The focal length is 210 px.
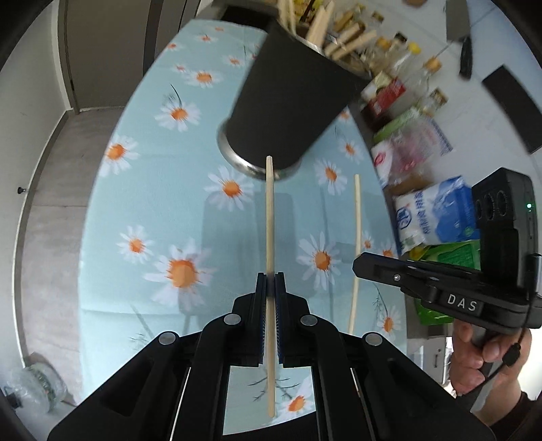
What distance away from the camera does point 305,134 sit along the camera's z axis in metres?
0.189

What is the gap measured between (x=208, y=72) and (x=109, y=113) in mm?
1400

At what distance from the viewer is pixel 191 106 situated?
24.0 centimetres

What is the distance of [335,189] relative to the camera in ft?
0.950

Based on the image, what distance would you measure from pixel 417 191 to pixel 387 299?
0.196 metres

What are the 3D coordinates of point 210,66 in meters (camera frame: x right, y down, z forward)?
(-0.111, -0.291, 0.285)

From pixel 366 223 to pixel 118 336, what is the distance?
0.342m

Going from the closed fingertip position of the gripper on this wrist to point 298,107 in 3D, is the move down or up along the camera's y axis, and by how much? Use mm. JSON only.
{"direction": "up", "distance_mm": 135}

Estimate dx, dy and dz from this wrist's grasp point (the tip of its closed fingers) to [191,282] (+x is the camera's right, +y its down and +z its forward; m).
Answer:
(-0.074, 0.016, 0.047)

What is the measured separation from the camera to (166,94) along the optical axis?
230mm

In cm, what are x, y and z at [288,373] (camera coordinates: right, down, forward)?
(1.7, 15.3, 18.0)

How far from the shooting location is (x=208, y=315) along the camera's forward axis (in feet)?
0.569

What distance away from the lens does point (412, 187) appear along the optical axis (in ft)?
1.039

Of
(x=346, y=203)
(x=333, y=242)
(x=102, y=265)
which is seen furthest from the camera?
(x=346, y=203)

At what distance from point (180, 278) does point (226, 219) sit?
2.97 inches

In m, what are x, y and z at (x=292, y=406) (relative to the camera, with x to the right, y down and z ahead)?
(0.022, 0.196, 0.166)

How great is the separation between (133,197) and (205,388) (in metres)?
0.195

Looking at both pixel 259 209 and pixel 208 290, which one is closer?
pixel 208 290

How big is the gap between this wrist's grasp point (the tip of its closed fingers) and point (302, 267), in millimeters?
104

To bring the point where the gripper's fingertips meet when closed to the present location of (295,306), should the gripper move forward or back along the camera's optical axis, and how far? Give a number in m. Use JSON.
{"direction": "back", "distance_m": 0.039}

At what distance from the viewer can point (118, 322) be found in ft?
0.445

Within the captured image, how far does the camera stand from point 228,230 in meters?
0.208

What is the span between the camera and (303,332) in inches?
2.94

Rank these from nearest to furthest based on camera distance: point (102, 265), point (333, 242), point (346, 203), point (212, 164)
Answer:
1. point (102, 265)
2. point (212, 164)
3. point (333, 242)
4. point (346, 203)

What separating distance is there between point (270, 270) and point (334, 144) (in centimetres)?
28.6

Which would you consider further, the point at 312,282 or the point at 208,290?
the point at 312,282
